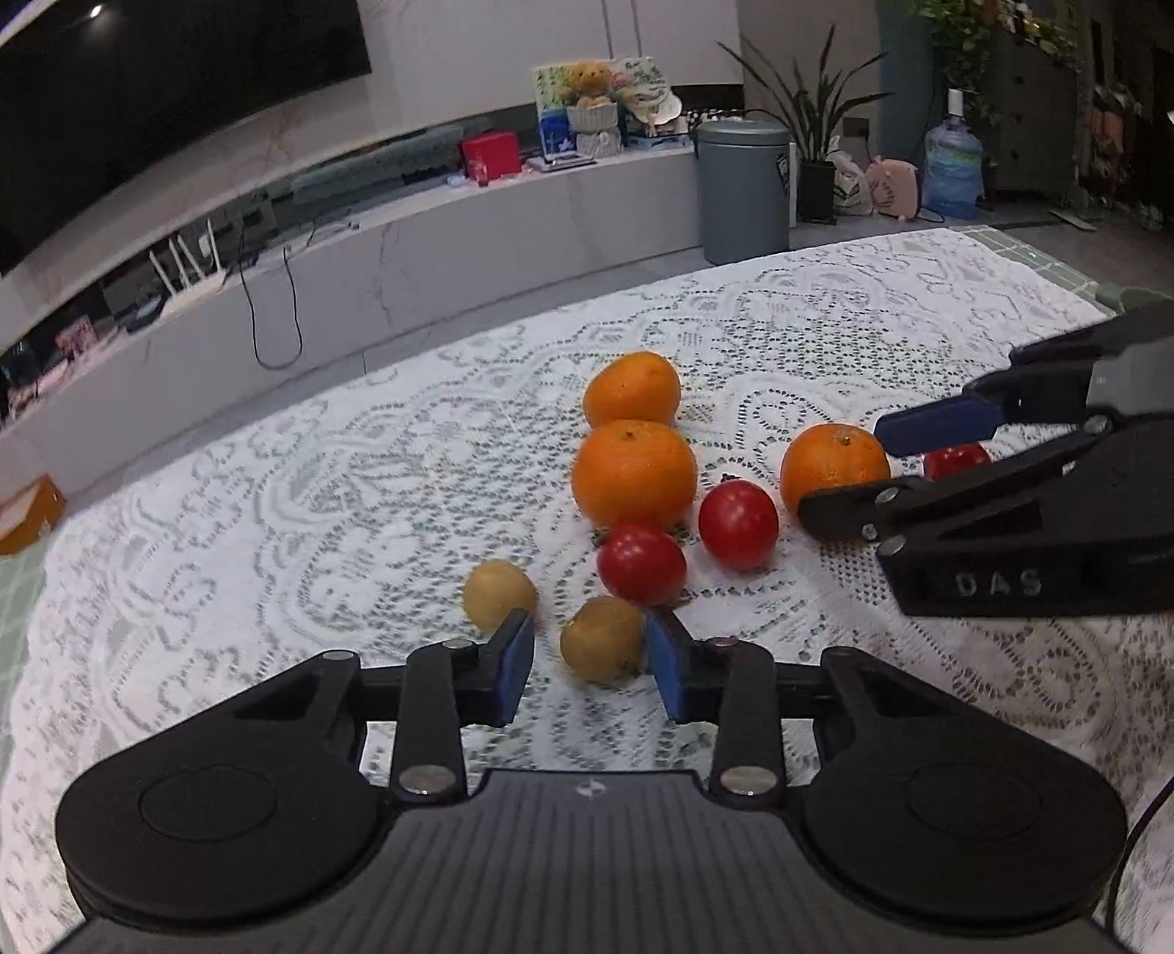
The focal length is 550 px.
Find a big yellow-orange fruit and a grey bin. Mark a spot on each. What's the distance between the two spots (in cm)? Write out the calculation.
Big yellow-orange fruit: pixel (633, 472), depth: about 19.5 cm
Grey bin: pixel (743, 157), depth: about 116.2 cm
Gap in the image plane: about 91.1 cm
Depth gap = 116.2 - 19.5 = 96.7 cm
Straight-line distance = sqrt(gap in the image plane^2 + depth gap^2) = sqrt(91.1^2 + 96.7^2) = 132.9 cm
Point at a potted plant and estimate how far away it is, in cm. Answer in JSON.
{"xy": [808, 111], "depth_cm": 142.5}
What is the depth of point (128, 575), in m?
0.240
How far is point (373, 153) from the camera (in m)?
1.259
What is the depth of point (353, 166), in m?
1.259
